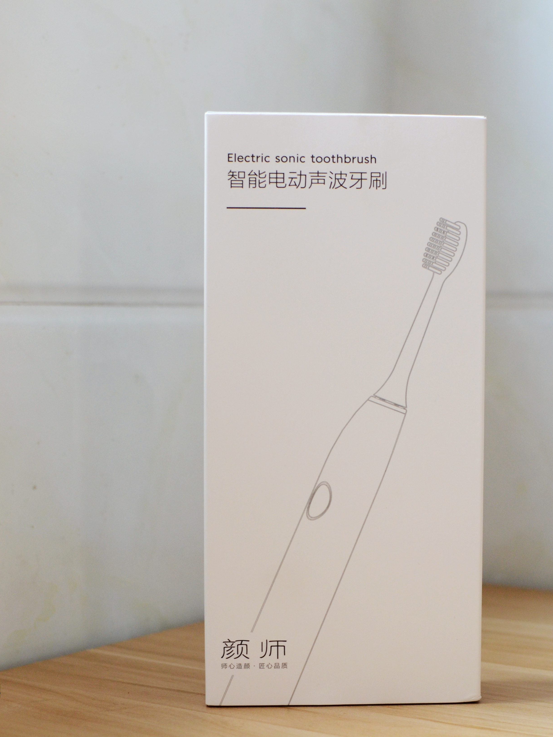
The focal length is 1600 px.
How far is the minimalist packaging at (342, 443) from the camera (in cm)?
67.4
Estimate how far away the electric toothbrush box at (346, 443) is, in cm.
67.4
